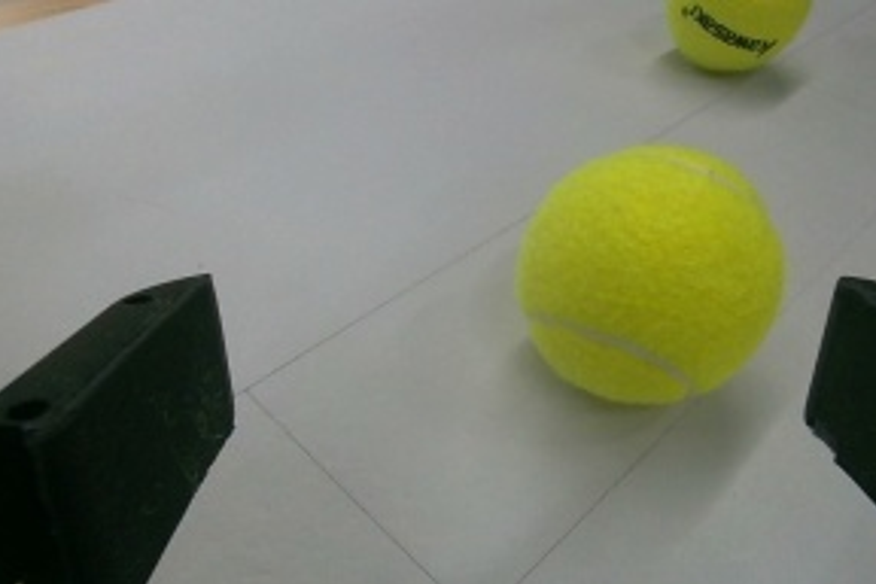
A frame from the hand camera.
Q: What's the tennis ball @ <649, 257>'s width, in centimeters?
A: Approximately 6.2 centimeters.
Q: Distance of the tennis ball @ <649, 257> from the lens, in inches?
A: Estimated at 5.6 inches.
